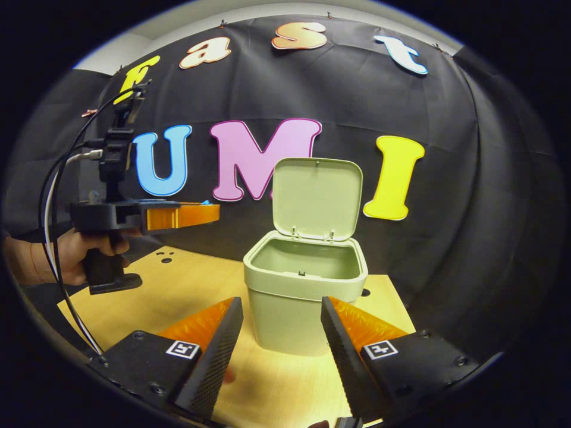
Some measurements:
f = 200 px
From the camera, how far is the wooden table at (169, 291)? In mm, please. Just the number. 519
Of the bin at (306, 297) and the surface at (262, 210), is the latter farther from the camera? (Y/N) Y
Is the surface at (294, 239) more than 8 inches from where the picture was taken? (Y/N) Y
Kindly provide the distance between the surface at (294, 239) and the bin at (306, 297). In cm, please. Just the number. 19.7
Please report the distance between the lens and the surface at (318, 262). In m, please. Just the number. 0.457
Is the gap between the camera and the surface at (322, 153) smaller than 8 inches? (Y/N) N
